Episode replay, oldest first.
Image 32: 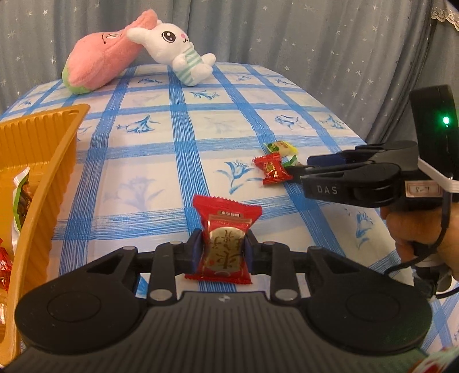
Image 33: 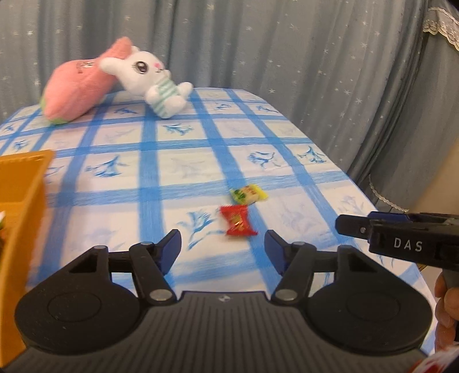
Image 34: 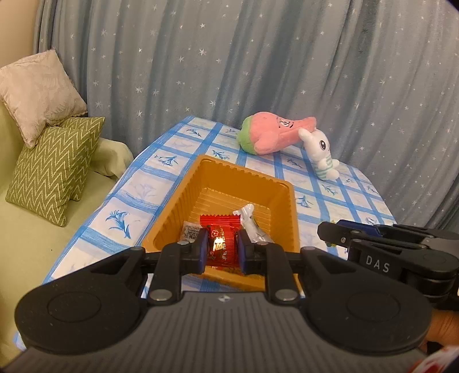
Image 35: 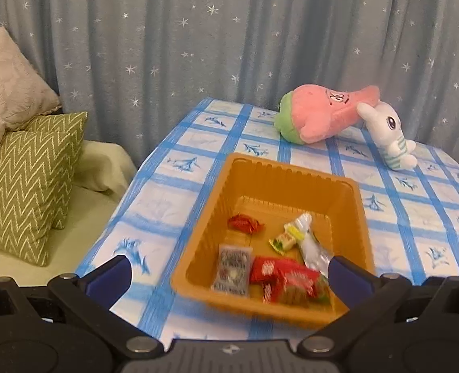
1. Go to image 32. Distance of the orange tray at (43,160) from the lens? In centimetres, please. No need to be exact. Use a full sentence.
Looking through the camera, the orange tray at (43,160) is about 21 cm away.
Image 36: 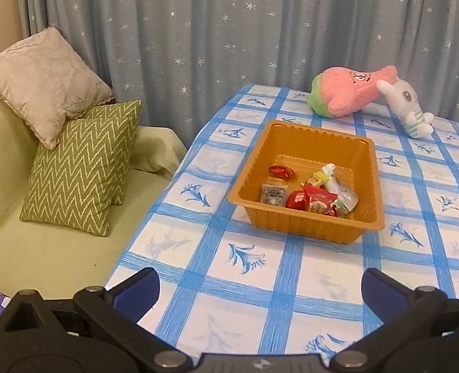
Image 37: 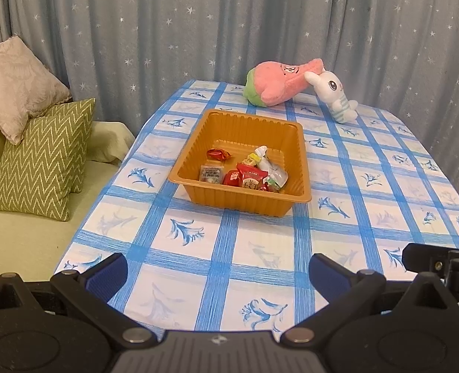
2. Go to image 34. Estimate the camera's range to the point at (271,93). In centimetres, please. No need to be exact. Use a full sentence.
From the lens, the point at (271,93) is about 85 cm away.
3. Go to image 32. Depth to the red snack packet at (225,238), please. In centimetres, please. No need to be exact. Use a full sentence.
The red snack packet at (225,238) sits 13 cm from the camera.
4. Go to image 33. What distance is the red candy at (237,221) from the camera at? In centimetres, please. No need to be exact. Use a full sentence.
Measured from the camera, the red candy at (237,221) is 23 cm away.
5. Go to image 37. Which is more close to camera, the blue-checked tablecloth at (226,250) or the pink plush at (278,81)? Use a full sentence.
Weighing the blue-checked tablecloth at (226,250) against the pink plush at (278,81) for camera distance, the nearer is the blue-checked tablecloth.
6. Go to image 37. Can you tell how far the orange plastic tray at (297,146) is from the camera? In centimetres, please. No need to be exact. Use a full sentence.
The estimated depth of the orange plastic tray at (297,146) from the camera is 54 cm.
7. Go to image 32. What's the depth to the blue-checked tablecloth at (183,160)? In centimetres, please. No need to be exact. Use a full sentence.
The blue-checked tablecloth at (183,160) sits 25 cm from the camera.
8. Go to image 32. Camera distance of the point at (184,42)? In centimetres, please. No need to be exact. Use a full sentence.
Measured from the camera, the point at (184,42) is 36 cm away.
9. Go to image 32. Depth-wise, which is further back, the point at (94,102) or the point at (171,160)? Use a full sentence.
Of the point at (94,102) and the point at (171,160), the more distant from the viewpoint is the point at (94,102).
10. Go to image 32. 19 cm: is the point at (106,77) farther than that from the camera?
Yep
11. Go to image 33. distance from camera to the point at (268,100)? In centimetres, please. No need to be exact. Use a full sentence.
The distance from the camera to the point at (268,100) is 77 cm.
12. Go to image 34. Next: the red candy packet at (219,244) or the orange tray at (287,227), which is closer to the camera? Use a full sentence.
For the red candy packet at (219,244) versus the orange tray at (287,227), closer to the camera is the red candy packet.
